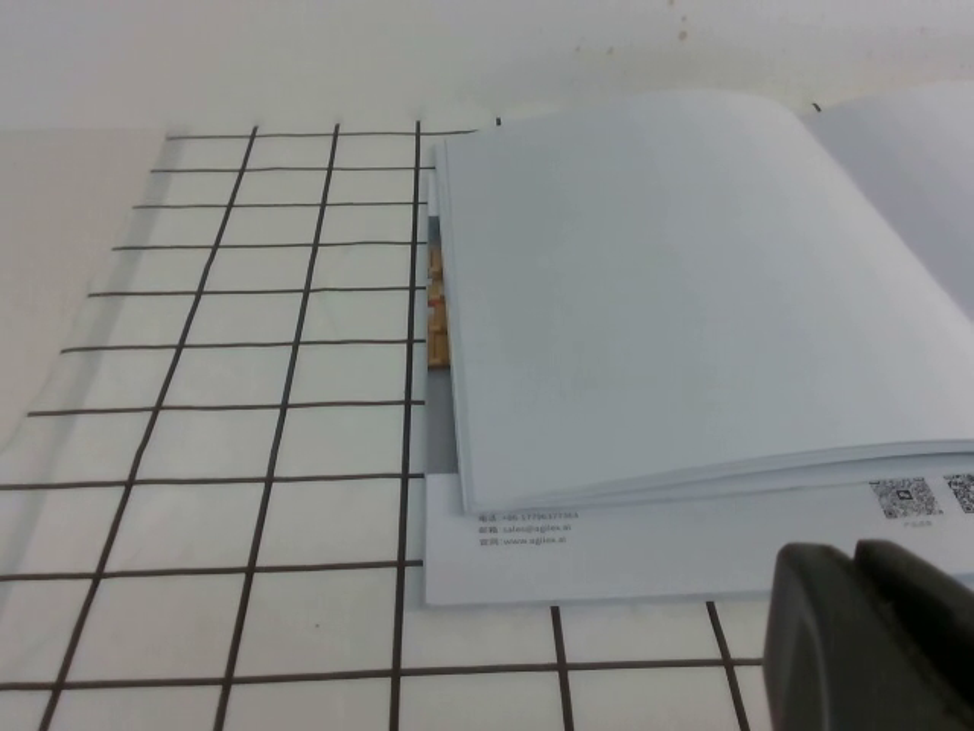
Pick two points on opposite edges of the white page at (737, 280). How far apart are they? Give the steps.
True span ≈ 21.6 cm
Endpoints: (451, 317), (915, 258)
Apparent span = √((915 − 451)² + (317 − 258)²) = 468 px
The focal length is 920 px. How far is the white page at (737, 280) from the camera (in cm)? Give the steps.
Depth = focal length × true span / apparent span = 920 × 21.6 / 468 = 42.5 cm
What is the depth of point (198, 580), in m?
0.32
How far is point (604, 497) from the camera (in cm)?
33.3
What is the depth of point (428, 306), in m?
0.43
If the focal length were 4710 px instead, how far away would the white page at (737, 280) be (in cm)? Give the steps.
Depth = focal length × true span / apparent span = 4710 × 21.6 / 468 = 217.4 cm
